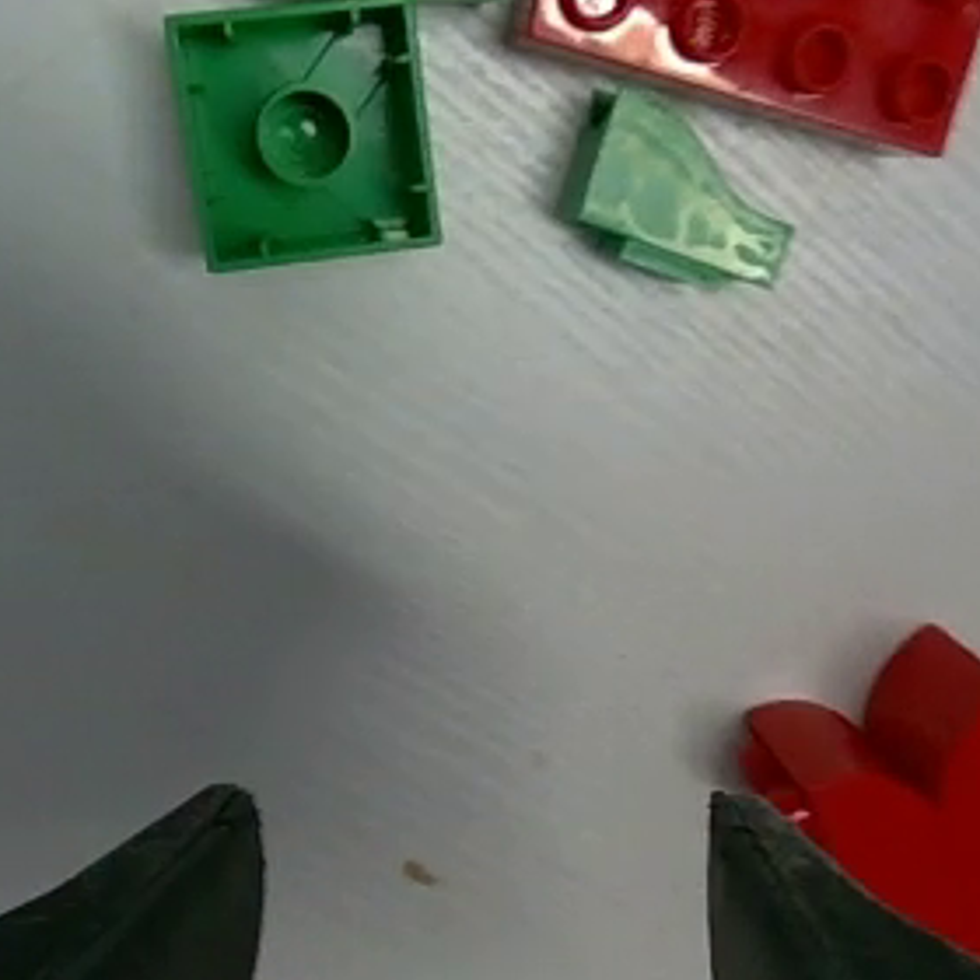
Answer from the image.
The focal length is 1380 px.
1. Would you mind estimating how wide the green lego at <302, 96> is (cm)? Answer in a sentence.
Width-wise, the green lego at <302, 96> comes in at 3.2 cm.
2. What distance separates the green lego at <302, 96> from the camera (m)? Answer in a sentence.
Along the camera's viewing axis, the green lego at <302, 96> is 0.180 m out.
